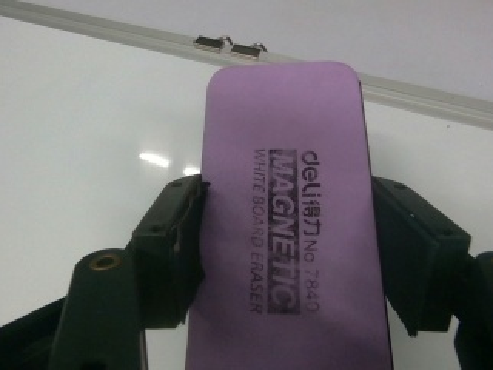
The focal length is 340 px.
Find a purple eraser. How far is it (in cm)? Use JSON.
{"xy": [288, 310], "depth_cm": 7.9}
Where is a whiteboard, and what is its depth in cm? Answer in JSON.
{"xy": [53, 102], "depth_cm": 20.8}
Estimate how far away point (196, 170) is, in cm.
17.7
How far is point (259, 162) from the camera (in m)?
0.091
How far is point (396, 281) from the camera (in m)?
0.078
